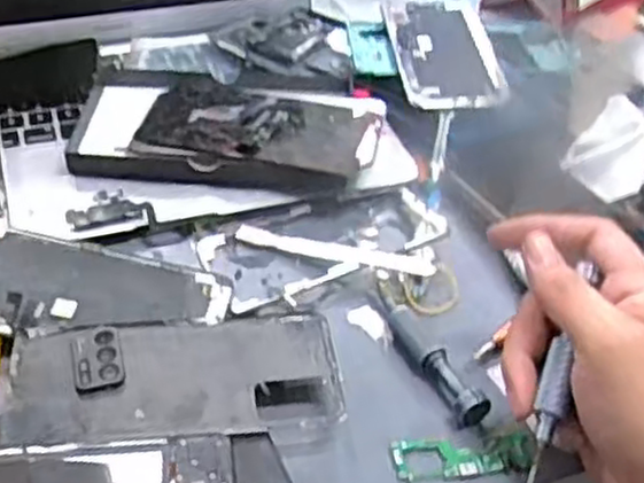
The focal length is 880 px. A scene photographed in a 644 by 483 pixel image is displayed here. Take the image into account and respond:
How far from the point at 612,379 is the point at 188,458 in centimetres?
18.1

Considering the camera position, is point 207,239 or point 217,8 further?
point 217,8

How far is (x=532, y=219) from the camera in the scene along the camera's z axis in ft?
1.411

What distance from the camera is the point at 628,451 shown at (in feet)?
1.198

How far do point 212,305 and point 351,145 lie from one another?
0.140 metres

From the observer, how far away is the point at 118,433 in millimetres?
393

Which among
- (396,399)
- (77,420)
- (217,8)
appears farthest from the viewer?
(217,8)

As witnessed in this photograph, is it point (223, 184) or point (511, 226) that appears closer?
point (511, 226)

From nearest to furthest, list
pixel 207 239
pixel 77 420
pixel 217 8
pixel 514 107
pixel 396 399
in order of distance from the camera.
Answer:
pixel 77 420 → pixel 396 399 → pixel 207 239 → pixel 514 107 → pixel 217 8

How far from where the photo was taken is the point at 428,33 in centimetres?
66.1

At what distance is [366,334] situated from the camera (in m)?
0.475

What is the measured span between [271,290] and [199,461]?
0.450 ft

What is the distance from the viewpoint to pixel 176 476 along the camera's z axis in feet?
1.223

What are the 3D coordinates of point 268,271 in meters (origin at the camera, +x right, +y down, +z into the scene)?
(-0.031, 0.017, 0.508)

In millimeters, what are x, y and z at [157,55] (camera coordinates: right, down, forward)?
(-125, -142, 667)

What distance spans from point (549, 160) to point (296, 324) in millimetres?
234

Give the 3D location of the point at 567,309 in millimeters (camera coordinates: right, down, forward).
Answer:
(107, 30, 388)

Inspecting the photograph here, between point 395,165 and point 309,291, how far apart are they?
0.441ft

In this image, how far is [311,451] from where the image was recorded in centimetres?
41.5

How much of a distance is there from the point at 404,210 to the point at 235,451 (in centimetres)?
22.3

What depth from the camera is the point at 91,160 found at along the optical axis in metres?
0.554

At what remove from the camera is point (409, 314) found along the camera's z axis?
0.473 m
